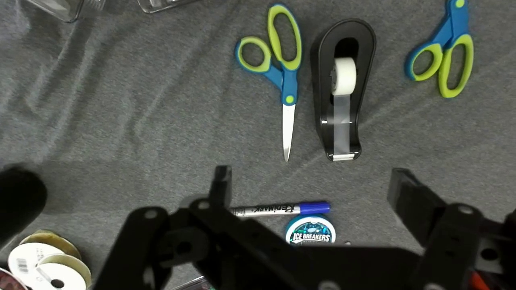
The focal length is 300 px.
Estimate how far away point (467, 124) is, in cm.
43.4
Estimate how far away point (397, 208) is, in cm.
15.3
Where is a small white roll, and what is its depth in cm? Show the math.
Position in the image: (344, 69)
Edge pixels: (343, 57), (343, 94)
Apparent span = 94 − 57 = 37 px
Real span ≈ 4.1 cm
Depth = focal length × real span / apparent span = 300 × 4.1 / 37 = 33.2 cm
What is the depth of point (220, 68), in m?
0.382
